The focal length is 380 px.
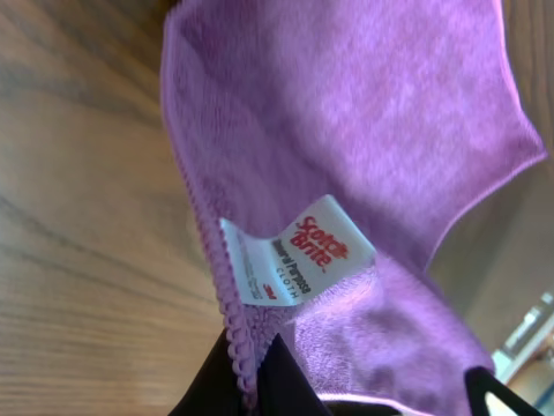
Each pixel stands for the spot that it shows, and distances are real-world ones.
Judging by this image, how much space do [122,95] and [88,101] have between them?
14 millimetres

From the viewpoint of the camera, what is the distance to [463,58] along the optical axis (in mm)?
269

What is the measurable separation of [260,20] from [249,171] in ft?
0.23

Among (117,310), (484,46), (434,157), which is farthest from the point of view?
(434,157)

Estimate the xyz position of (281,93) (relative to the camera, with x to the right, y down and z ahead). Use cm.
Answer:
(0.2, -6.0, 19.5)

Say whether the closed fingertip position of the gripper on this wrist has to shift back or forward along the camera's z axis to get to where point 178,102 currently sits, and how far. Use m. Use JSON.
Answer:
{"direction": "forward", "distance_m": 0.060}

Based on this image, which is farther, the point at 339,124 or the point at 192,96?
the point at 339,124

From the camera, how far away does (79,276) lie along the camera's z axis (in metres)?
0.18

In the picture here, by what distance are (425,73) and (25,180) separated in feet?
0.79

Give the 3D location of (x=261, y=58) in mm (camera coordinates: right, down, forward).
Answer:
(-8, -72, 179)

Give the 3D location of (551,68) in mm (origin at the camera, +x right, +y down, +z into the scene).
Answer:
(240, -122, 349)

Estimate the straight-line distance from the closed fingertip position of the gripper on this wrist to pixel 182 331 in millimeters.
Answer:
162

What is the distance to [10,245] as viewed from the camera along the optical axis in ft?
0.49

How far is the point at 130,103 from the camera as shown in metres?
0.15

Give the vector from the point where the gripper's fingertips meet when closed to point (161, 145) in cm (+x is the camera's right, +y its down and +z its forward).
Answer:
(-4.4, -6.3, 7.4)

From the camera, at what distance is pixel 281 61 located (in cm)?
18.7

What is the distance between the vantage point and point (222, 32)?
0.16 metres

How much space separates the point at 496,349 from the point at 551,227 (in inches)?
15.33

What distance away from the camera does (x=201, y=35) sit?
156 mm

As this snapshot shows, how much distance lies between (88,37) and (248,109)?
0.08 m

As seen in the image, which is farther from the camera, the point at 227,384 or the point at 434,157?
the point at 434,157

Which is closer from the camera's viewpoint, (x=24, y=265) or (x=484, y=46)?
(x=24, y=265)

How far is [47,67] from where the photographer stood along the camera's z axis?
0.421ft

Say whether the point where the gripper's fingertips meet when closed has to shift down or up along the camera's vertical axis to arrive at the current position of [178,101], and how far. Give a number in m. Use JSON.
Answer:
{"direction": "up", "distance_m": 0.079}

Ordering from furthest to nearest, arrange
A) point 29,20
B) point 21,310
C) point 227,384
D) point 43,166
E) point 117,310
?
point 117,310 > point 21,310 > point 43,166 > point 29,20 > point 227,384

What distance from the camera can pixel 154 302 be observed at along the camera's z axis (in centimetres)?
21.3

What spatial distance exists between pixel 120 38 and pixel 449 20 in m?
0.20
